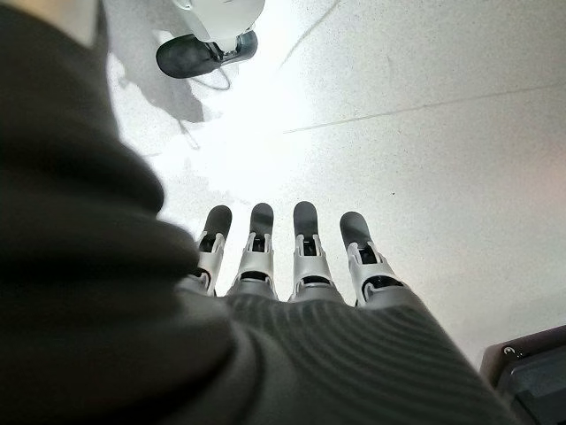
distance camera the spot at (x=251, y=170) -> The spot at (x=251, y=170) sits about 22.1 inches away.
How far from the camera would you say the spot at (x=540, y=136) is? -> That's 23.6 inches.
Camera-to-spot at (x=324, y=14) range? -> The camera is 18.8 inches from the spot at (x=324, y=14).
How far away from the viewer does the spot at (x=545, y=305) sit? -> Its depth is about 31.4 inches.
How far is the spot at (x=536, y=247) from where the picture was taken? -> 28.1 inches or so.
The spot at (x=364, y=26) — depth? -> Close to 19.3 inches.
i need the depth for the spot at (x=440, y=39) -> It's 20.1 inches away.
